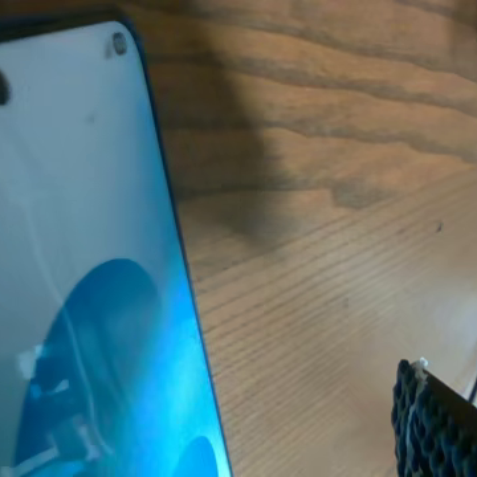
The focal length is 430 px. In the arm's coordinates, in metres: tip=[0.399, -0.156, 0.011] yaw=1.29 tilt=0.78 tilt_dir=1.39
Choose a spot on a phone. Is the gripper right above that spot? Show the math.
Phone: at (23, 359)
Going straight down, the gripper lands at: (205, 349)
Error right in the picture ≈ -0.040 m
Error up in the picture ≈ 0.021 m, after correcting for the viewing angle (in raw pixels, the point is below the landing spot)
Picture right, in the arm's axes = (cos(yaw), sin(yaw)) = (cos(1.29), sin(1.29)) = (0.277, 0.961)
Picture up, in the arm's axes = (-sin(yaw), cos(yaw)) = (-0.961, 0.277)
Move = error right * picture right + error up * picture up = -0.040 * (0.277, 0.961) + 0.021 * (-0.961, 0.277) = (-0.031, -0.033) m
Goal = tip + move = (0.399, -0.156) + (-0.031, -0.033) = (0.368, -0.189) m
Length of the move = sqrt((-0.031)^2 + (-0.033)^2) = 0.045 m
Lined up (within 0.02 m)? 0.045 >= 0.02, so no
